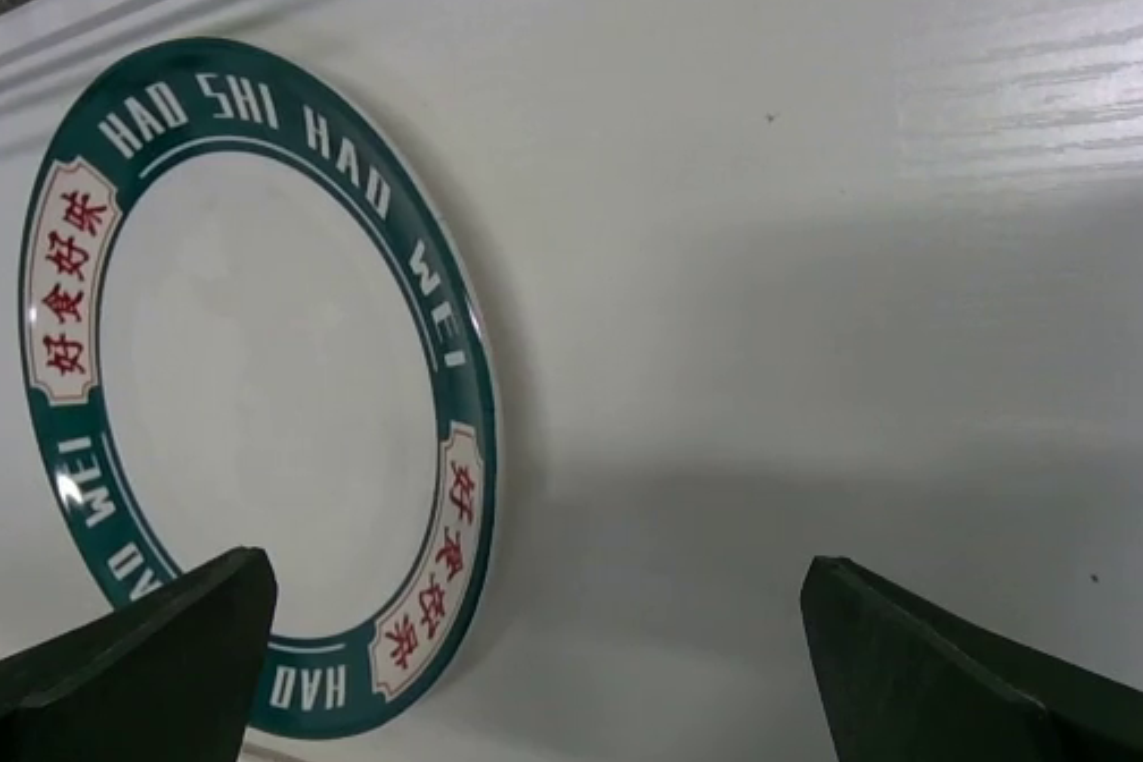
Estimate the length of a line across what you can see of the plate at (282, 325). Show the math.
Real span ≈ 17.5 cm
Opposite edges: (183, 41), (338, 736)
Span in pixels = √((338 - 183)² + (736 - 41)²) = 712 px
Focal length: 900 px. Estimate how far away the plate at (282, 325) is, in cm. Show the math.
Distance from the camera = focal length · real span / span in pixels = 900 · 17.5 / 712 = 22.1 cm
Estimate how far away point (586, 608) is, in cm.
20.1
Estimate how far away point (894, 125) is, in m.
0.146
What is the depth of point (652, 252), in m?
0.174
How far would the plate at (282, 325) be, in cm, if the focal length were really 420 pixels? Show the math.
Distance from the camera = focal length · real span / span in pixels = 420 · 17.5 / 712 = 10.3 cm
